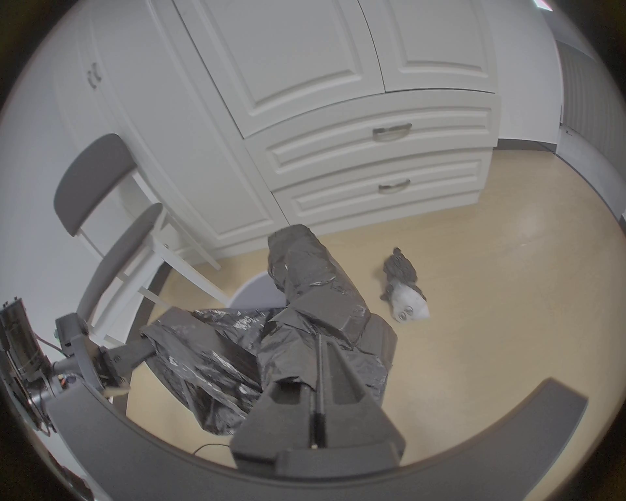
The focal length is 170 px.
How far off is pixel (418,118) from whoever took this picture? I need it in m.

about 0.332 m

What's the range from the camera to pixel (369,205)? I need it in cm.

about 57.8 cm

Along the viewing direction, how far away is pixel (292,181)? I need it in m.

about 0.505 m

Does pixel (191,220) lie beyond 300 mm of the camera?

yep

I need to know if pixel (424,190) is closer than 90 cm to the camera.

yep

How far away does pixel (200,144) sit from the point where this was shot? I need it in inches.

about 15.8 in

